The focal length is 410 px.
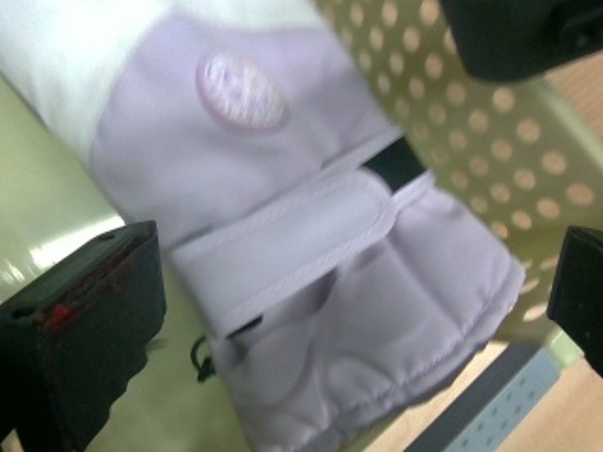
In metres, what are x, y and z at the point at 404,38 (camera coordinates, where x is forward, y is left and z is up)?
(0.170, -0.043, 0.079)

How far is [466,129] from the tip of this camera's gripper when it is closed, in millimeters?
88

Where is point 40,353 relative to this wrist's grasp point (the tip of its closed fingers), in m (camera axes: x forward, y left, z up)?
(-0.060, 0.048, -0.009)

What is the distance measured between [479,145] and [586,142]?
3.9cm

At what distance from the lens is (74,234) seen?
169 mm

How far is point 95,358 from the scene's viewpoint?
0.06 metres

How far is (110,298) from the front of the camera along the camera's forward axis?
6.7cm

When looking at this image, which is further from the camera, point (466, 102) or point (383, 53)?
point (383, 53)

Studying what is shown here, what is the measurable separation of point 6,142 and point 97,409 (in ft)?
0.51

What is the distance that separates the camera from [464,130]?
0.17 metres

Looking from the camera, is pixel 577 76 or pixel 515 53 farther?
pixel 577 76

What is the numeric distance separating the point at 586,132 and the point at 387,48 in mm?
88

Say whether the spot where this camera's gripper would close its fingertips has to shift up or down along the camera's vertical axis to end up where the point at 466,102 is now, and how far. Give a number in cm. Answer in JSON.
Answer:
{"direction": "up", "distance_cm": 5.7}

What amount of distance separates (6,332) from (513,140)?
0.524 ft

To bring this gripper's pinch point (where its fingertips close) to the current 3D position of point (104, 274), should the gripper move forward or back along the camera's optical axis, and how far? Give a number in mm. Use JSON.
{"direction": "back", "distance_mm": 47}

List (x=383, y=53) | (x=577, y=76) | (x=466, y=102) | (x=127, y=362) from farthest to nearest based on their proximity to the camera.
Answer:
(x=577, y=76)
(x=383, y=53)
(x=466, y=102)
(x=127, y=362)

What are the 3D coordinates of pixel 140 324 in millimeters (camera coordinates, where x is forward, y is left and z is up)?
(77, 30, -18)

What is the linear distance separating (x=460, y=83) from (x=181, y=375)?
0.16m

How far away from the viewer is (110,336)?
6.7 cm

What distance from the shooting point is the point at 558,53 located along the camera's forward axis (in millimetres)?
79

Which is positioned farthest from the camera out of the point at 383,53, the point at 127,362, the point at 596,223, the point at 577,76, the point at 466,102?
the point at 577,76

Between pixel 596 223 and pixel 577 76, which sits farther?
pixel 577 76

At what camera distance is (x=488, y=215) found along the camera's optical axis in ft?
0.57

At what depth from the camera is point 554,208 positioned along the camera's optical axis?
149 millimetres

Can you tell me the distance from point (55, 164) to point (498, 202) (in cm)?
18.6

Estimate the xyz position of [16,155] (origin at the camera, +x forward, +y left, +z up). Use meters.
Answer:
(0.173, 0.117, 0.029)

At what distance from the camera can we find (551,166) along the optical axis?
0.472 feet
